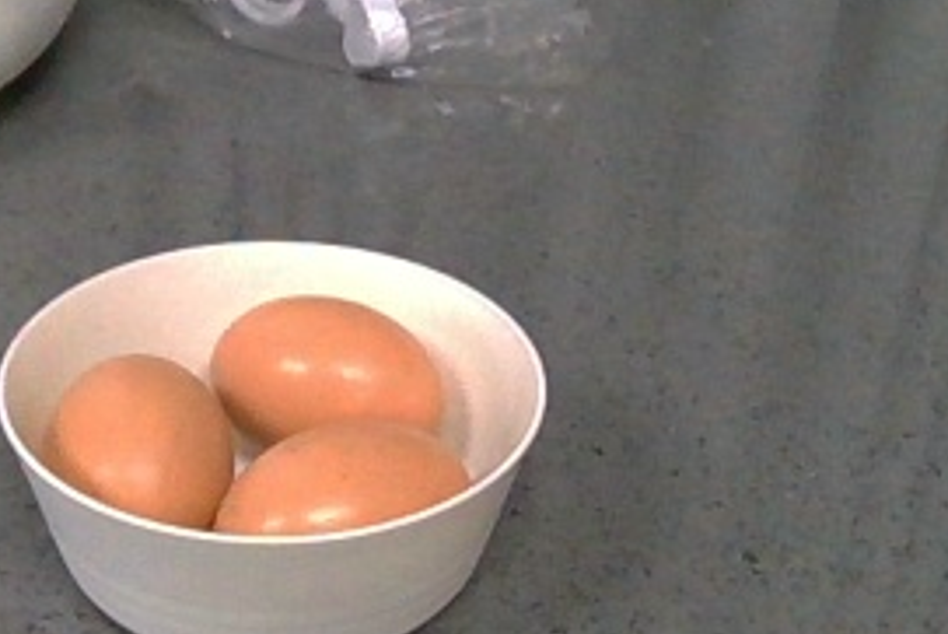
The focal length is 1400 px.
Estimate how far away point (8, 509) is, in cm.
33.5
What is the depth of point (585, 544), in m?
0.324
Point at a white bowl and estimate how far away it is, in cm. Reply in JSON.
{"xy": [197, 593], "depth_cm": 26.7}
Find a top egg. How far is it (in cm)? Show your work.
Position in the image: (299, 366)
Edges: (211, 374), (430, 359)
Size in pixels = √((430 − 211)² + (374 − 359)²) = 220 px
Physical size ≈ 5.2 cm
Depth = focal length × physical size / size in pixels = 1400 × 5.2 / 220 = 33.1 cm
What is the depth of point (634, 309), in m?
0.420
